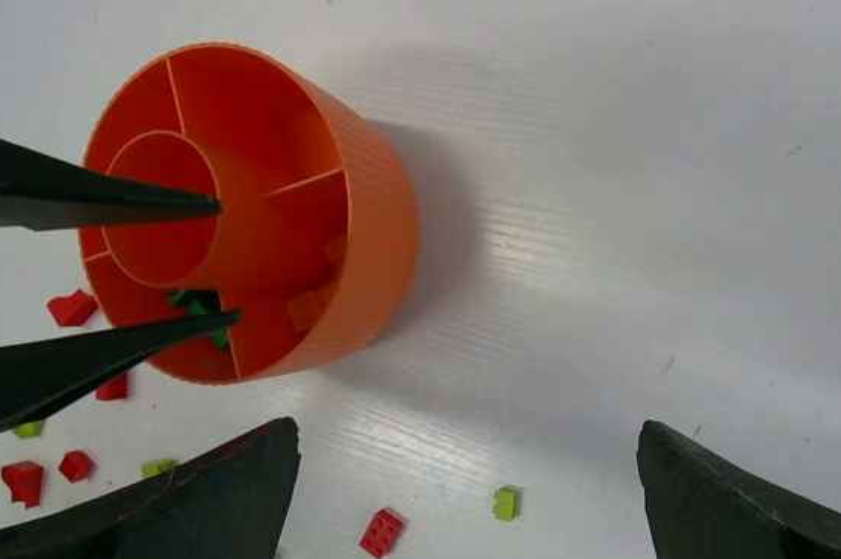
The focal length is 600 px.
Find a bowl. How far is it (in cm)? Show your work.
Location: (369, 227)
Opposite edges: (91, 135), (388, 323)
Size in pixels = √((388 − 91)² + (323 − 135)²) = 352 px
Actual size ≈ 16.3 cm
Distance = focal length × actual size / size in pixels = 600 × 16.3 / 352 = 27.8 cm
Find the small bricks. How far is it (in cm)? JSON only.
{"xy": [381, 532], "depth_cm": 34.6}
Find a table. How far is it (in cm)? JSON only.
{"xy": [672, 227], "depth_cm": 29.3}
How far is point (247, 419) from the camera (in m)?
0.376
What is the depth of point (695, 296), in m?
0.292
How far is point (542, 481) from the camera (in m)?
0.323
